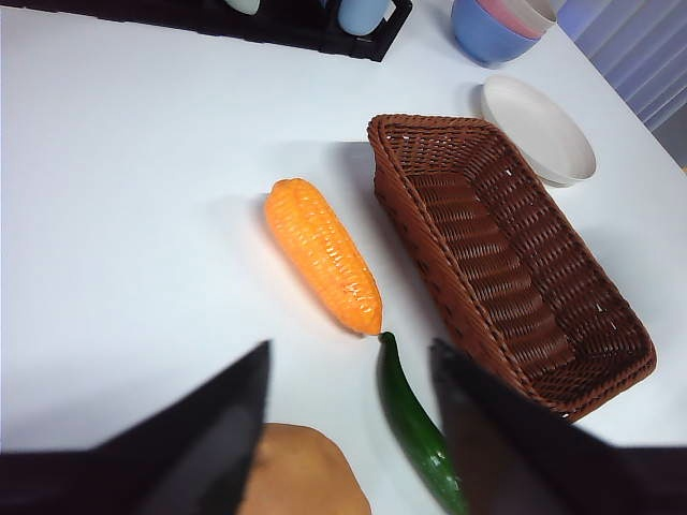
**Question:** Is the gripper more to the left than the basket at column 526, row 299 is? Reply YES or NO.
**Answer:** YES

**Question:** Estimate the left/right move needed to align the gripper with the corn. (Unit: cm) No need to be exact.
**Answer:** left by 3

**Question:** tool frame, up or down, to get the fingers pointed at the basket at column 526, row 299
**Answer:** down

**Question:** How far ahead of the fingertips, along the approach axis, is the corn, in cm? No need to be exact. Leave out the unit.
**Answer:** 22

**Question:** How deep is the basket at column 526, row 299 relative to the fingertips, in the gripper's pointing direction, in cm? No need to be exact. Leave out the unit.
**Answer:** 30

